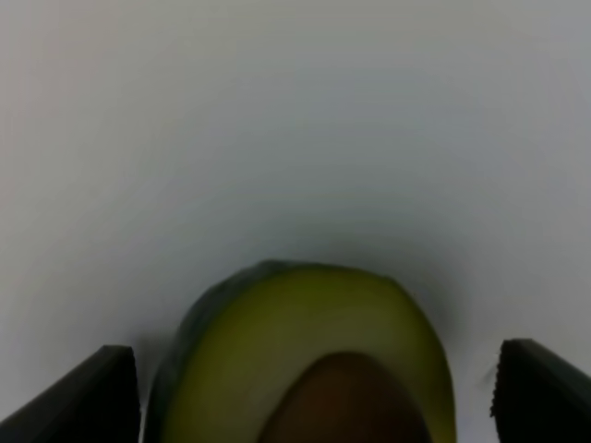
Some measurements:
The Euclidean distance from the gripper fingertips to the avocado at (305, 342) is 2.6 centimetres.
